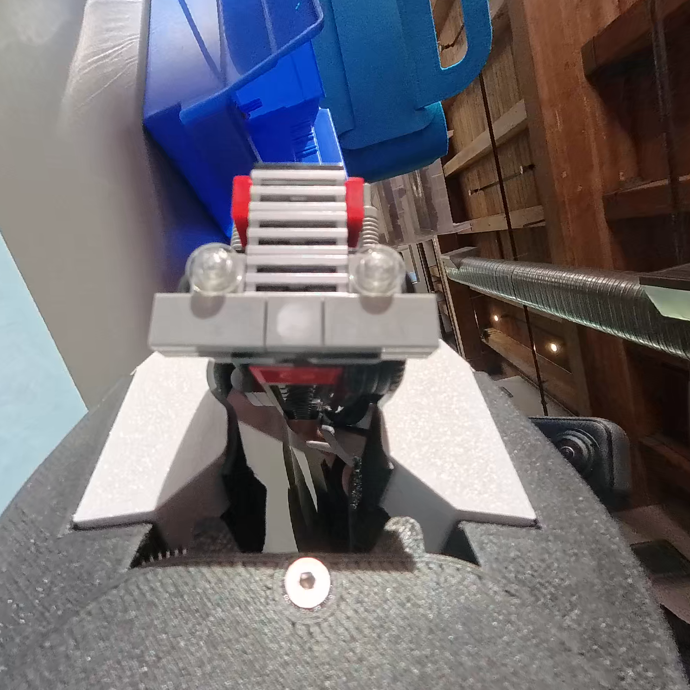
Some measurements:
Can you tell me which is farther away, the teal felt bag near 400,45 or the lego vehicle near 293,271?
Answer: the teal felt bag
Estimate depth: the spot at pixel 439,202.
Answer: about 5.7 ft
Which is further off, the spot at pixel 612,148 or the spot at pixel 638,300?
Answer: the spot at pixel 612,148
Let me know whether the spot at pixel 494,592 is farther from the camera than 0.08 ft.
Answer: yes
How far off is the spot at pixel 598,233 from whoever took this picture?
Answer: about 12.1 ft
